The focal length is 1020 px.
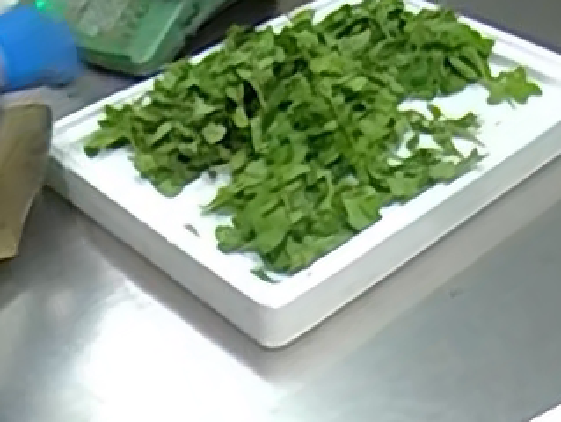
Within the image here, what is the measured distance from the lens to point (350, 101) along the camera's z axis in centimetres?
104.6

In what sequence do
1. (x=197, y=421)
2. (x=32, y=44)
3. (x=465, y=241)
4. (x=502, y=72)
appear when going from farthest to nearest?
(x=502, y=72) > (x=465, y=241) > (x=32, y=44) > (x=197, y=421)

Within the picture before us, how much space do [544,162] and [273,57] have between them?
11.76 inches

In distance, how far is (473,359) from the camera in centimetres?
84.4

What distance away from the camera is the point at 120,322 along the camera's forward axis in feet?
2.997

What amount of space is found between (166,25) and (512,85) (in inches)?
16.07

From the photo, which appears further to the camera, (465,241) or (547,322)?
(465,241)

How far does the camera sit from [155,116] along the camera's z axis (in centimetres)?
104.9

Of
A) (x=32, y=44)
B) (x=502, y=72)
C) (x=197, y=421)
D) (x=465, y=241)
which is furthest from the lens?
(x=502, y=72)

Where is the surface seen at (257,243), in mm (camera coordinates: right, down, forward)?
(-20, 29, 897)

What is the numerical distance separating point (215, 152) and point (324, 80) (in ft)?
0.460

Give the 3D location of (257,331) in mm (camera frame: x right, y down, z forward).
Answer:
(-19, 100, 850)

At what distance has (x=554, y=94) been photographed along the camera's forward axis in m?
1.114

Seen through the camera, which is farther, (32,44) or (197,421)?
(32,44)

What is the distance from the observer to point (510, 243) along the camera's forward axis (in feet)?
3.480

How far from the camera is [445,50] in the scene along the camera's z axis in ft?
3.750

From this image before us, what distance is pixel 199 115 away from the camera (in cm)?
100.7

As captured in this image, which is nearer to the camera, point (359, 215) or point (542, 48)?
point (359, 215)

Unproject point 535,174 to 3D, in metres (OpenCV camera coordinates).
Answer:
(0.260, -0.037, 1.044)

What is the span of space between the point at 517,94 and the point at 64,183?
0.496 metres

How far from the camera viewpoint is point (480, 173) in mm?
962

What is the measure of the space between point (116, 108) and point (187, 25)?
0.207 metres

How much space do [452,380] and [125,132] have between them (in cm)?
43.0
